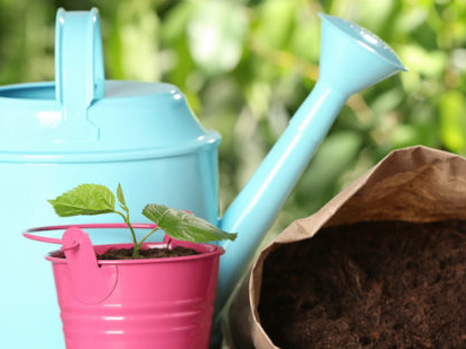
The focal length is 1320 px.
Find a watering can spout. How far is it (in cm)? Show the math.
Location: (301, 138)
Opposite edges: (215, 310), (367, 32)
Apparent size = sqrt((367 - 215)^2 + (310 - 32)^2) = 317 px
Physical size ≈ 18.8 cm
Distance from the camera = focal length * physical size / apparent size = 1320 * 18.8 / 317 = 78.3 cm
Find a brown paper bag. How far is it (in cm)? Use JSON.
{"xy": [396, 201], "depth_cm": 80.9}
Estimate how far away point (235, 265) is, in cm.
79.0
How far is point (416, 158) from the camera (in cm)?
76.1
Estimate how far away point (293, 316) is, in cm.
77.2
